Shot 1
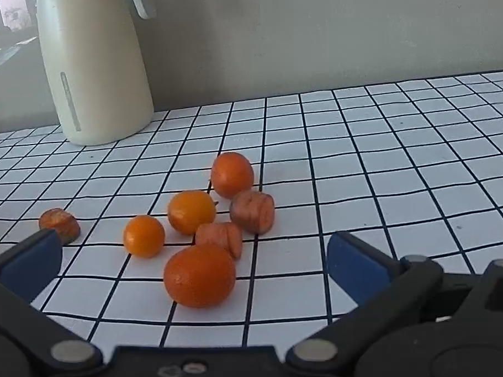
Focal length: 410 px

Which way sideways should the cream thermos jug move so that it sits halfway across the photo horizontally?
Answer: right
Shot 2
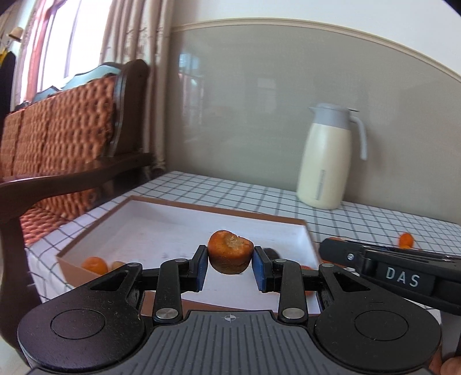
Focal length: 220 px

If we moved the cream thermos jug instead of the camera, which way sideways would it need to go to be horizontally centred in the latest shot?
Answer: left
